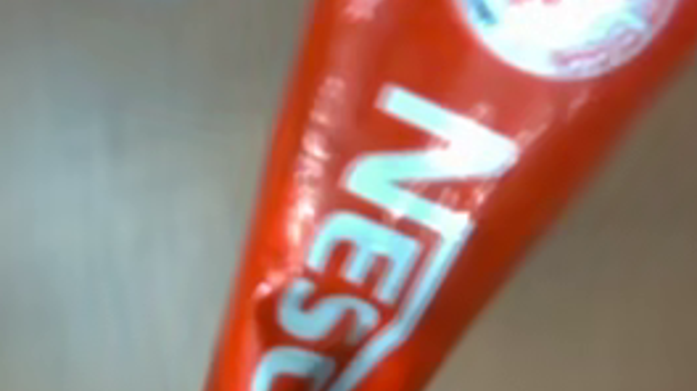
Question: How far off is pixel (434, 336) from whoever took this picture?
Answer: roughly 6.3 centimeters

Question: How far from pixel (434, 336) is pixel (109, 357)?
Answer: roughly 16.6 centimeters

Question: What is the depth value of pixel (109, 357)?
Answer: roughly 21.1 centimeters

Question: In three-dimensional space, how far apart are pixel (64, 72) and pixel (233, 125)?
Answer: roughly 5.2 centimeters

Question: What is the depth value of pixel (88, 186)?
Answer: roughly 21.5 centimeters

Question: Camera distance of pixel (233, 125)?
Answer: roughly 20.3 centimeters

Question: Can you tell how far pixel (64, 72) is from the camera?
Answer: roughly 21.8 centimeters

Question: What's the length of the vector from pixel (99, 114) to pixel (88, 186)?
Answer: roughly 1.9 centimeters

